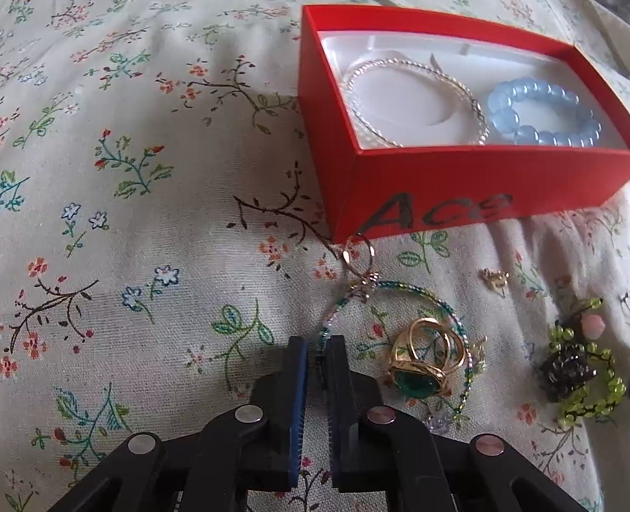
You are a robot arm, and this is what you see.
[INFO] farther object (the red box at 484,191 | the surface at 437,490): red box at 484,191
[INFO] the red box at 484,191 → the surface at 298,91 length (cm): 11
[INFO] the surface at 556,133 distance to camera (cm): 12
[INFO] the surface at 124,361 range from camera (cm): 10
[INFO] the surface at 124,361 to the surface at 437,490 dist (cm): 10
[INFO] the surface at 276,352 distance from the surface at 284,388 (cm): 3
